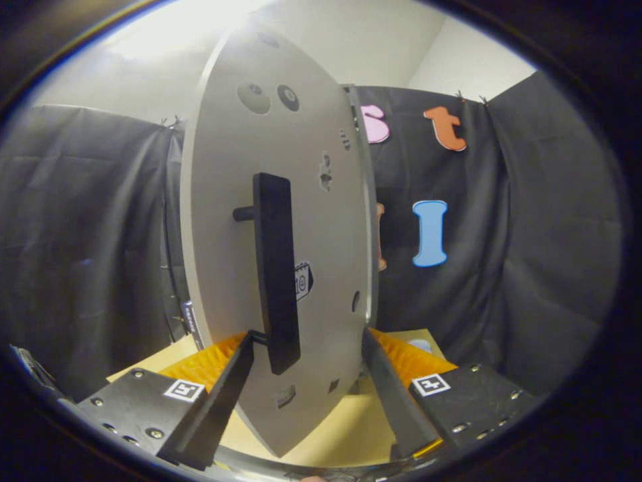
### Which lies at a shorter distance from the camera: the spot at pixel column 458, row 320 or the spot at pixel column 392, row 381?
Pretty sure it's the spot at pixel column 392, row 381.

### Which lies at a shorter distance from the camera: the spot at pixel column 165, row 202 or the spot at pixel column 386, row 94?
Pretty sure it's the spot at pixel column 386, row 94.

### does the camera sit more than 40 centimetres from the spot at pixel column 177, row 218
Yes.

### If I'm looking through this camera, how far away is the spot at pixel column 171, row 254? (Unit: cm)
Looks like 85.0 centimetres.

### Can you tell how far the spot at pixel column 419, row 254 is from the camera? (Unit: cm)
I'd estimate 79.3 centimetres.

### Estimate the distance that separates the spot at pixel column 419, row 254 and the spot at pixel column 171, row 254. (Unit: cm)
Approximately 108.0 centimetres.

